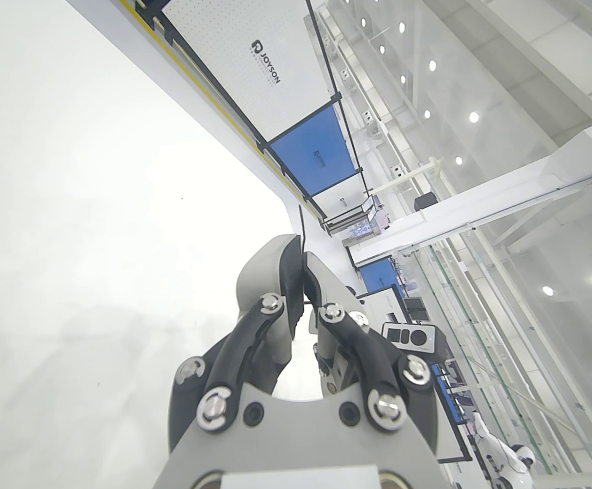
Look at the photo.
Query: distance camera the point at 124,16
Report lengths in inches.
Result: 54.3
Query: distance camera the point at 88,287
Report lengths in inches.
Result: 7.4
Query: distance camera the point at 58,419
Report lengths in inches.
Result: 5.5
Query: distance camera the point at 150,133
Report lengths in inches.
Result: 12.9
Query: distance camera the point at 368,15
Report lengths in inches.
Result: 187.2
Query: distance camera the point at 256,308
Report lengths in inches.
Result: 3.7
